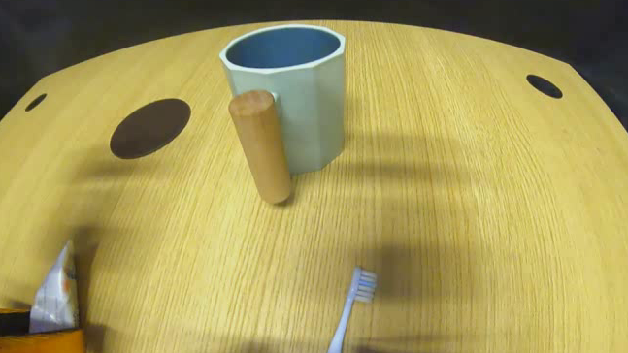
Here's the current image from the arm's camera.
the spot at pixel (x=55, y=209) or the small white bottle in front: No small white bottle in view.
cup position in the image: (x=289, y=94)
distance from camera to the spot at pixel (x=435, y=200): 8.7 in.
